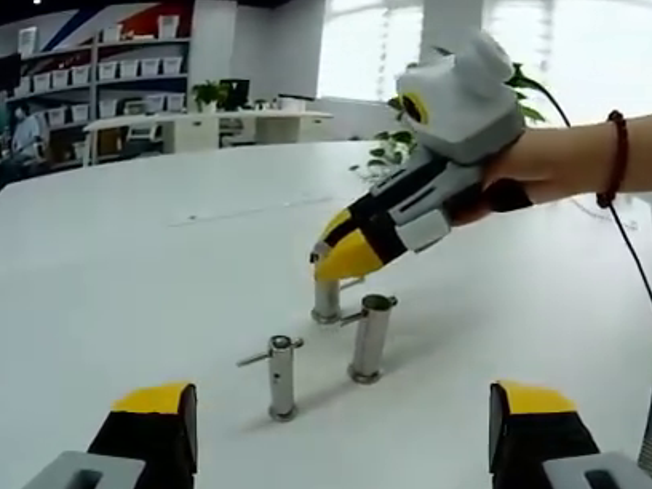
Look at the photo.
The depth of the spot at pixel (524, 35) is 189 cm.
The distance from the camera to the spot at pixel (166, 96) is 446 cm.
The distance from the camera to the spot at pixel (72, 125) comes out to 370 cm.
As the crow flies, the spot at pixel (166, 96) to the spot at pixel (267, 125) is 204 cm.
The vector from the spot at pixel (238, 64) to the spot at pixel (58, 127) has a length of 309 cm.
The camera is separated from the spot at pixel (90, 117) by 383 cm.
